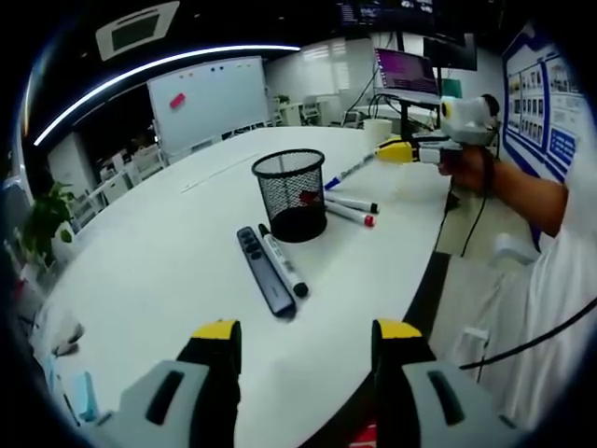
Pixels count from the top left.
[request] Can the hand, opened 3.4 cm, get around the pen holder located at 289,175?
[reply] No
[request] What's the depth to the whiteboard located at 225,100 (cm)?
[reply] 112.6
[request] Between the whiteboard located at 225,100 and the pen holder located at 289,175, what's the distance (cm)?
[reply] 139.8
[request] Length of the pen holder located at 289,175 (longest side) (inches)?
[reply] 5.0
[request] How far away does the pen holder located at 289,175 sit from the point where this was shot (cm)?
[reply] 19.5
